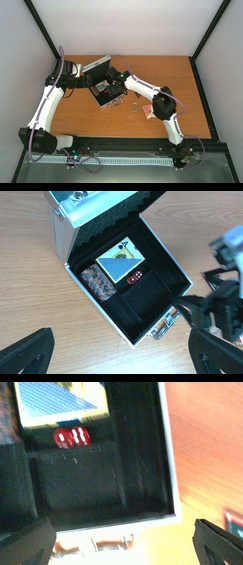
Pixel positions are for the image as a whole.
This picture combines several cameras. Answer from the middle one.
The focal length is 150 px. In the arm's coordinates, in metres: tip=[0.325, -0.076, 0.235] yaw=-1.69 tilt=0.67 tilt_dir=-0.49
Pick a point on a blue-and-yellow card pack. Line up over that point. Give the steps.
Blue-and-yellow card pack: at (119, 264)
Going straight down, the gripper lands at: (91, 319)
Error right in the image ≈ 0.053 m
Error up in the image ≈ 0.114 m
Image right, in the arm's axes = (cos(yaw), sin(yaw)) = (cos(-1.69), sin(-1.69)) = (-0.119, -0.993)
Image up, in the arm's axes = (-sin(yaw), cos(yaw)) = (0.993, -0.119)
Move = error right × image right + error up × image up = 0.053 × (-0.119, -0.993) + 0.114 × (0.993, -0.119) = (0.107, -0.066) m
Goal = tip + move = (0.325, -0.076) + (0.107, -0.066) = (0.432, -0.142) m
Distance to move = √(0.107² + (-0.066)²) = 0.126 m
Already lined up (within 0.02 m)? 0.126 ≥ 0.02, so no
